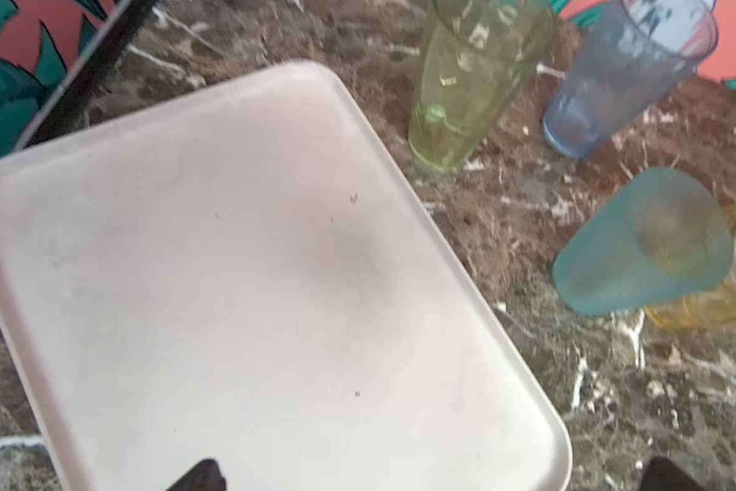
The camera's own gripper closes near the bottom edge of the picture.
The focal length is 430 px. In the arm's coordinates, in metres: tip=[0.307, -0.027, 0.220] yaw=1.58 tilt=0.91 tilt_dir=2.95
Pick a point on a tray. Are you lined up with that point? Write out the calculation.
Tray: pixel (241, 307)
Where the gripper would land if lowered vertically: (345, 457)
Error right in the image ≈ -0.079 m
Error up in the image ≈ 0.091 m
Image right, in the arm's axes = (cos(yaw), sin(yaw)) = (cos(1.58), sin(1.58)) = (-0.009, 1.000)
Image up, in the arm's axes = (-sin(yaw), cos(yaw)) = (-1.000, -0.009)
Move = error right · image right + error up · image up = -0.079 · (-0.009, 1.000) + 0.091 · (-1.000, -0.009) = (-0.090, -0.080) m
New position = tip + move = (0.307, -0.027) + (-0.090, -0.080) = (0.217, -0.107) m
Distance to move = √((-0.090)² + (-0.080)²) = 0.120 m
Lined up (within 0.02 m)? 0.120 ≥ 0.02, so no
